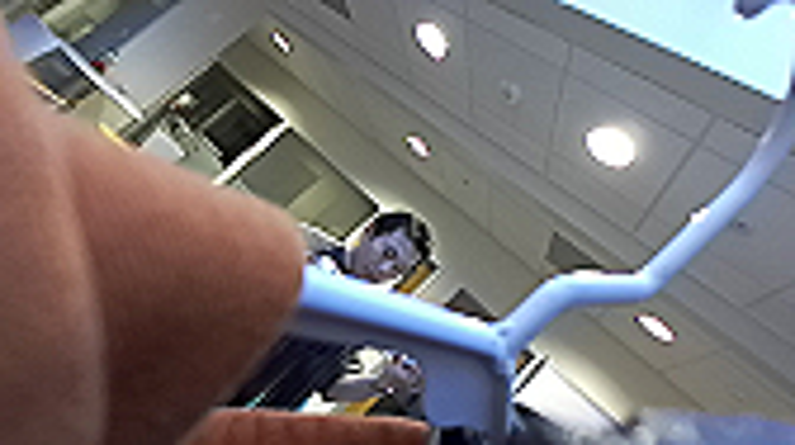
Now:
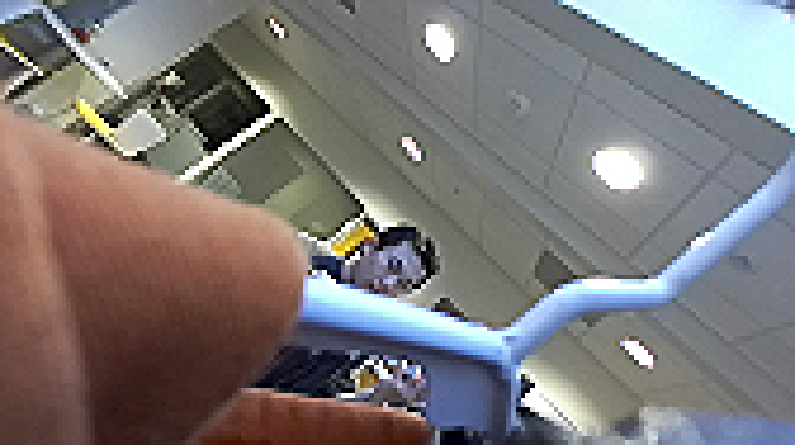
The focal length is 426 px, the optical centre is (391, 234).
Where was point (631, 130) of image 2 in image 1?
[619, 108]
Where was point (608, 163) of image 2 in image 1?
[600, 141]
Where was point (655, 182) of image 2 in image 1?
[646, 155]
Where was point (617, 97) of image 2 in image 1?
[602, 77]
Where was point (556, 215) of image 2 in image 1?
[559, 197]
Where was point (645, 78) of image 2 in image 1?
[626, 57]
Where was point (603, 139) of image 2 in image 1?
[593, 119]
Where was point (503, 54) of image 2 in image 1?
[492, 46]
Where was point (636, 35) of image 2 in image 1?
[611, 16]
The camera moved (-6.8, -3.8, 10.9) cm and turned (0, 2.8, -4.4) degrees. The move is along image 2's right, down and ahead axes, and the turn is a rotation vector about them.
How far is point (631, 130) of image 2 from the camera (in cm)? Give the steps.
Same point in image 1: (619, 108)
Lens distortion: small
Corrected for the turn = (619, 108) rotated by (0, -2.8, 4.4) degrees = (602, 128)
Shift in x = 602 - 631 = -29 px
Pixels from centre = 602 - 391 = 211 px
Depth = (focal length × move right - pixels from centre × move ahead) / shift = (426 × (-6.8) - 211 × 10.9) / (-29) = (-2896.8 - 2299.9) / (-29) = -5196.7 / (-29) = 179.2 cm
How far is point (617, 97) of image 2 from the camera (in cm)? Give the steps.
Same point in image 1: (602, 77)
Lens distortion: small
Corrected for the turn = (602, 77) rotated by (0, -2.8, 4.4) degrees = (588, 96)
Shift in x = 588 - 617 = -29 px
Pixels from centre = 588 - 391 = 197 px
Depth = (focal length × move right - pixels from centre × move ahead) / shift = (426 × (-6.8) - 197 × 10.9) / (-29) = (-2896.8 - 2147.3) / (-29) = -5044.1 / (-29) = 173.9 cm
